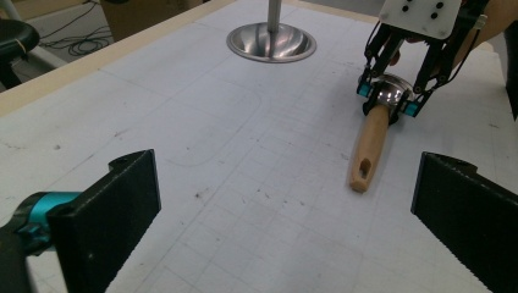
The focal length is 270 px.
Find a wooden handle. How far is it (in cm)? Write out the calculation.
Location: (369, 148)
Opposite edges: (358, 144), (380, 151)
Apparent size = sqrt((380 - 358)^2 + (151 - 144)^2) = 23 px
Physical size ≈ 2.1 cm
Depth = focal length * physical size / apparent size = 270 * 2.1 / 23 = 24.7 cm
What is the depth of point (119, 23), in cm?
145.5
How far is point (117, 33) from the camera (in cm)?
150.9
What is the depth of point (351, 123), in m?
0.30
